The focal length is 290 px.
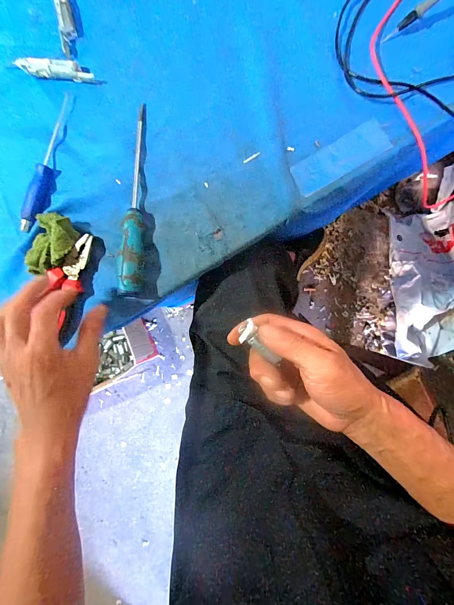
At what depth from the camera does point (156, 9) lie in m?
0.383

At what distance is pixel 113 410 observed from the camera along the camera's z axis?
3.432ft

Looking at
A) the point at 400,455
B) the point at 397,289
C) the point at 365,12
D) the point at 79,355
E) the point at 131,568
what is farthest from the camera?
the point at 131,568

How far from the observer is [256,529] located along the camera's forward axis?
1.106 ft

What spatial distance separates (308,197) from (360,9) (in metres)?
0.228

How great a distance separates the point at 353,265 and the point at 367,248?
6.5 cm

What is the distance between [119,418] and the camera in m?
1.037

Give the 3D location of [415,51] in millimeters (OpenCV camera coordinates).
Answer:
(218, -289, 334)

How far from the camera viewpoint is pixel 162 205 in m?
0.373

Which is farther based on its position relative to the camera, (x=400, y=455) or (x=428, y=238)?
(x=428, y=238)

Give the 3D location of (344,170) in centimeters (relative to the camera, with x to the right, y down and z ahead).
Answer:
(13.8, -15.6, 34.1)

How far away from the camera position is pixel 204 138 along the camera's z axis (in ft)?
1.214

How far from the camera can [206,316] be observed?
15.75 inches

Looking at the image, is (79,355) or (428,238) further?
(428,238)

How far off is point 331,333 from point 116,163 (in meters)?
0.799

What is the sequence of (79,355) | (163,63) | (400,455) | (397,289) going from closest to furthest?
1. (400,455)
2. (79,355)
3. (163,63)
4. (397,289)

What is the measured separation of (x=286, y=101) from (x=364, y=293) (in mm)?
705

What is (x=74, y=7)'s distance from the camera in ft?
1.289

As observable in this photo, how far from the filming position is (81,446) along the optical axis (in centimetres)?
102.8

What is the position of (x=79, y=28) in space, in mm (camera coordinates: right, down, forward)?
(-199, -371, 392)

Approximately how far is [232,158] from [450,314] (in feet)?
2.944

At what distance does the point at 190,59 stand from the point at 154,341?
833 millimetres

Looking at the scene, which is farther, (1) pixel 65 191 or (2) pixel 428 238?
(2) pixel 428 238
